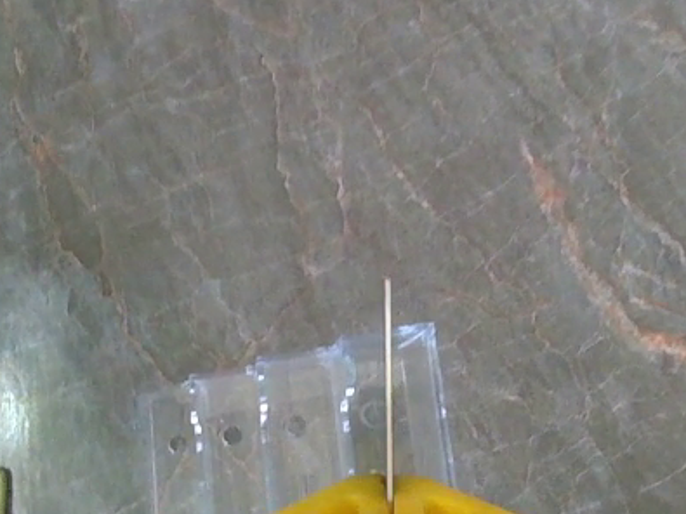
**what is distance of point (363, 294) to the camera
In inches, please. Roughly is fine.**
about 11 in

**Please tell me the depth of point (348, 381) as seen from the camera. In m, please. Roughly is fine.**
about 0.26 m

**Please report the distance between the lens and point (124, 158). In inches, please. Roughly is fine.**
about 11 in

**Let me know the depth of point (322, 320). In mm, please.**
about 267 mm

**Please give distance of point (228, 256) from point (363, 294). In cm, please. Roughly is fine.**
about 6 cm

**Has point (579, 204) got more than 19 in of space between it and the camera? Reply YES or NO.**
NO

